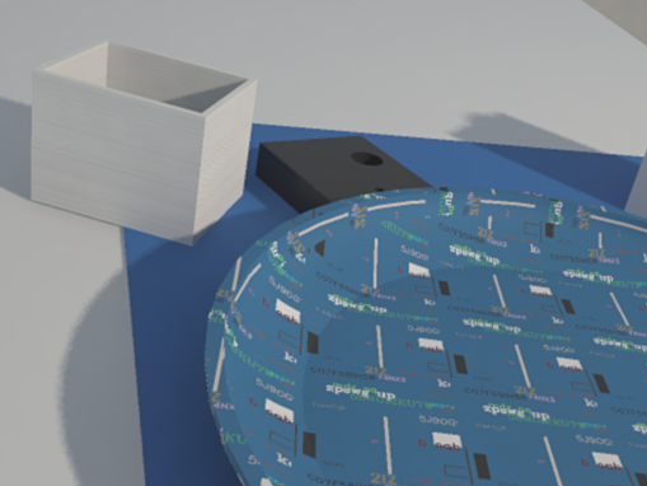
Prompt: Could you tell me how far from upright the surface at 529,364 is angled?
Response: 90 deg

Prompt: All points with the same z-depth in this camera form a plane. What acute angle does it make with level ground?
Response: 63 deg

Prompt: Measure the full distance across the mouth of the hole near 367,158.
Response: 1.6 centimeters

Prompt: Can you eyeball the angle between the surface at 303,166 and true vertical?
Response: 90 deg

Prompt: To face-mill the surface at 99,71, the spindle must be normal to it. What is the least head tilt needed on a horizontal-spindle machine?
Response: 0 deg

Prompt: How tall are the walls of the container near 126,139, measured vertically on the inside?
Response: 5.1 centimeters

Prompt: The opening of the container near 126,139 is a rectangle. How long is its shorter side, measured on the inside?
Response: 5.0 centimeters

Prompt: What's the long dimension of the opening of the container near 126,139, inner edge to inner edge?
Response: 6.3 centimeters

